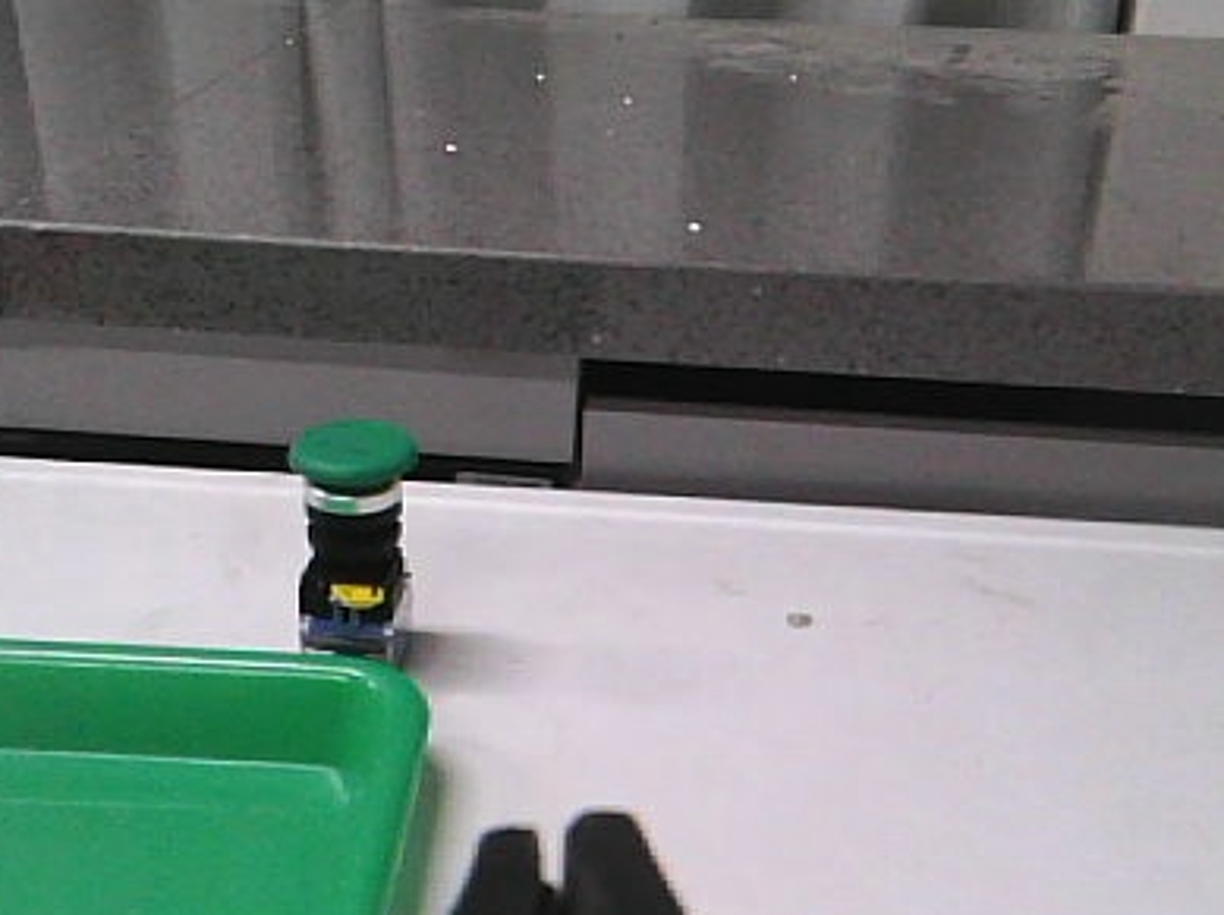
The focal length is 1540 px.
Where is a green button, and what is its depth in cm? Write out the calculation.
Pixel: (344, 457)
Endpoints: (291, 455), (416, 455)
Span in pixels = 416 - 291 = 125 px
Actual span ~ 3.7 cm
Distance = focal length * actual span / span in pixels = 1540 * 3.7 / 125 = 45.6 cm
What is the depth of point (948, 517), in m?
0.604
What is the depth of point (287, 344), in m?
0.606
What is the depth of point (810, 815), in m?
0.435
